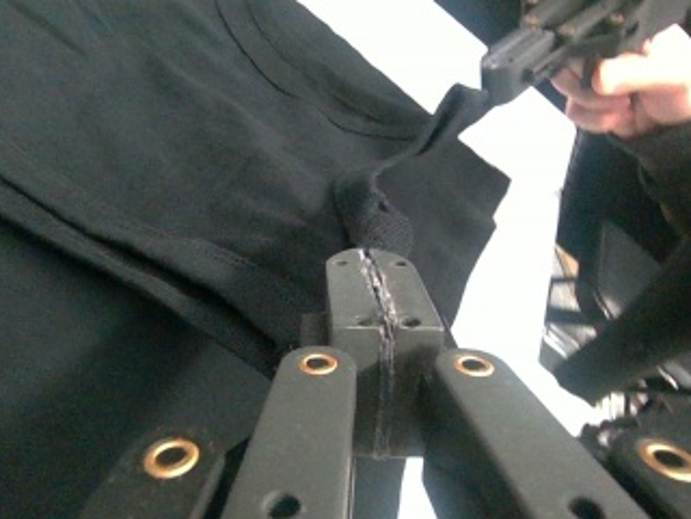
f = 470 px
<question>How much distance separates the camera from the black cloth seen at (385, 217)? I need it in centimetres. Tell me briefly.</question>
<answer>Depth: 23.5 cm.</answer>
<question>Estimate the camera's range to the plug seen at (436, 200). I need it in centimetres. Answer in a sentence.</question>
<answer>I can't spot any plug.</answer>
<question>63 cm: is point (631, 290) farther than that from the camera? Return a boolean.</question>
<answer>True</answer>
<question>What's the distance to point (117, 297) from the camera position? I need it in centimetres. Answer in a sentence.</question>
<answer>It's about 15.6 cm away.</answer>
